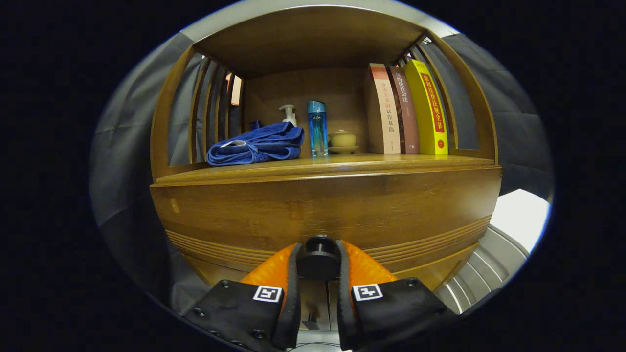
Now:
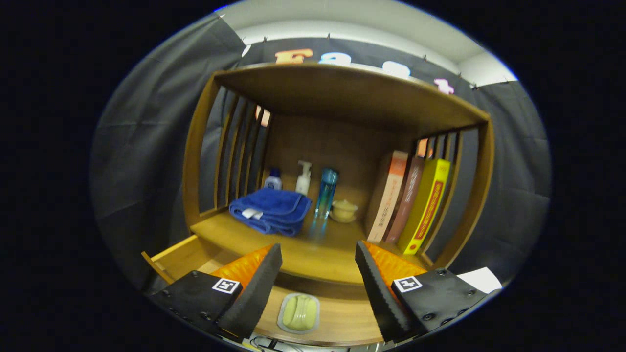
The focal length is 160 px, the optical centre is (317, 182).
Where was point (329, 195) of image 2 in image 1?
[322, 126]
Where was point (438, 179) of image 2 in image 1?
[421, 72]
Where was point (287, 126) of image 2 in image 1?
[260, 85]
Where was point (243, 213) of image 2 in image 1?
[222, 147]
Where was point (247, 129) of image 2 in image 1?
[221, 86]
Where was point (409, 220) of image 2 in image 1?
[419, 121]
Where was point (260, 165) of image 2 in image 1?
[240, 125]
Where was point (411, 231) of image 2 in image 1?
[428, 127]
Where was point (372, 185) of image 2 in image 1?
[364, 113]
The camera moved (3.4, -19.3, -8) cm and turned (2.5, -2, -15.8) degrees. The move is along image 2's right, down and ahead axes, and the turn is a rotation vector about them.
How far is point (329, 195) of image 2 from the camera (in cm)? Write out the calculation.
Match in image 1: (322, 126)
Lens distortion: too large to triangulate
Depth by eye ~ 51.6 cm
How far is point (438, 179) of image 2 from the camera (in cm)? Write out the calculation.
Match in image 1: (421, 72)
Lens distortion: too large to triangulate
Depth by eye ~ 29.3 cm
